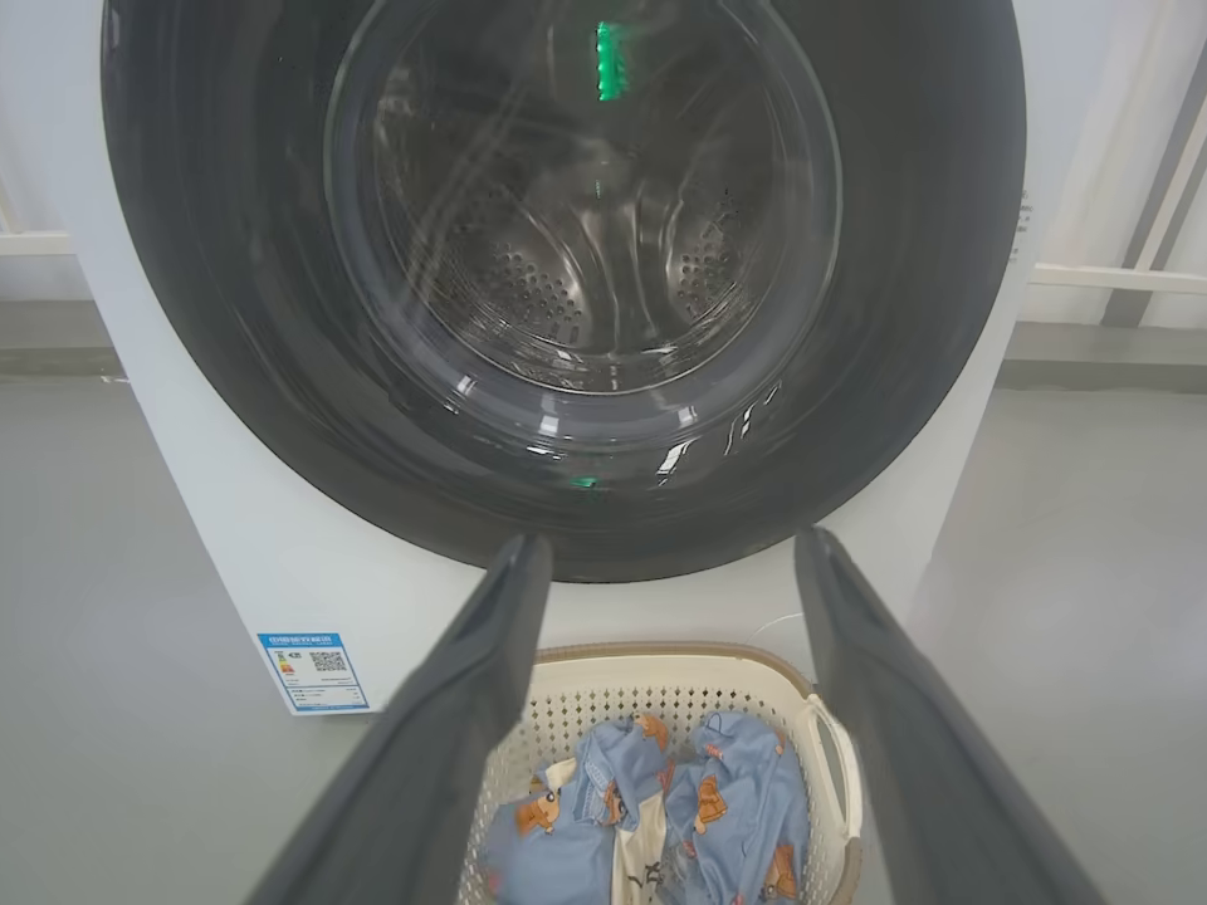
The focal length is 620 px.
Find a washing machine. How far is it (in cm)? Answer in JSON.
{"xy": [558, 268], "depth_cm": 42.4}
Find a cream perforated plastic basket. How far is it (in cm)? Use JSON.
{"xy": [597, 683], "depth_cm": 52.6}
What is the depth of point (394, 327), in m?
0.40
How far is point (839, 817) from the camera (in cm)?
41.4
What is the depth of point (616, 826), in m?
0.45
